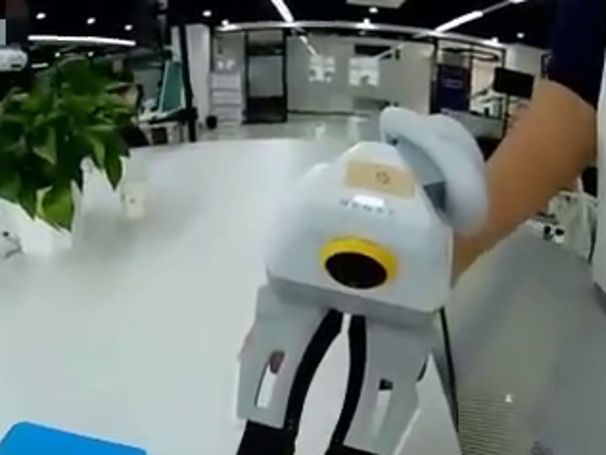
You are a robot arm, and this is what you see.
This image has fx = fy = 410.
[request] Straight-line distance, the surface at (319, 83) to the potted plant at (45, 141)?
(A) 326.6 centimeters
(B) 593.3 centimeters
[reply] (B) 593.3 centimeters
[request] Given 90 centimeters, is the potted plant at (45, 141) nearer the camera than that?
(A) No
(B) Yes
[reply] (B) Yes
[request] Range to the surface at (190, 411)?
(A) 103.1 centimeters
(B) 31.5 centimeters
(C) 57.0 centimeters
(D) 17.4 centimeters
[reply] (B) 31.5 centimeters
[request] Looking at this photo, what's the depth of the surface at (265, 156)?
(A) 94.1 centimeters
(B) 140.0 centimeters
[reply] (B) 140.0 centimeters
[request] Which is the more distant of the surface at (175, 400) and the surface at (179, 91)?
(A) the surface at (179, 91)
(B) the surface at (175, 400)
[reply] (A) the surface at (179, 91)
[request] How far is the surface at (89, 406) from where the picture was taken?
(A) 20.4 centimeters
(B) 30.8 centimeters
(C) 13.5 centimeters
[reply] (B) 30.8 centimeters
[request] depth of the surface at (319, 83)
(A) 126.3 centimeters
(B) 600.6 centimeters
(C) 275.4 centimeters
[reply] (B) 600.6 centimeters
